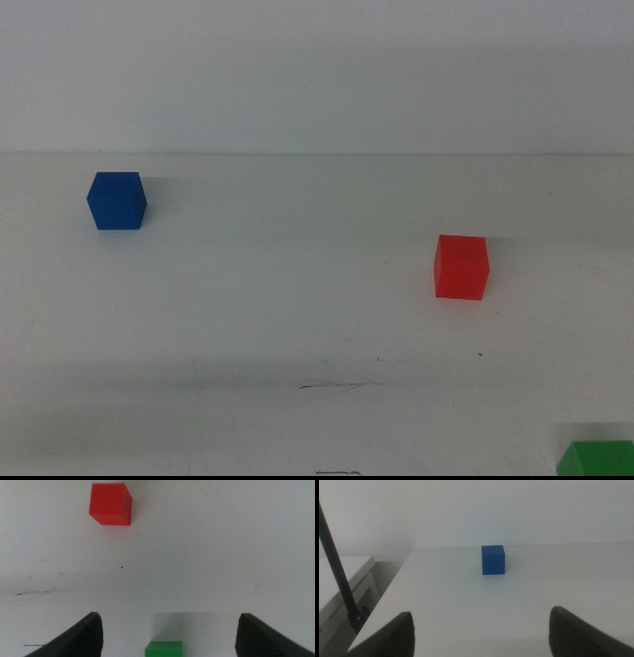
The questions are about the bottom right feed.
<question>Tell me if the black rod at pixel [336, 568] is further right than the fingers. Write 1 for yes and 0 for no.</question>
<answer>0</answer>
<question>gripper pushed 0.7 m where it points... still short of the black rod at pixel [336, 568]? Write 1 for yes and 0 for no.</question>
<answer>0</answer>
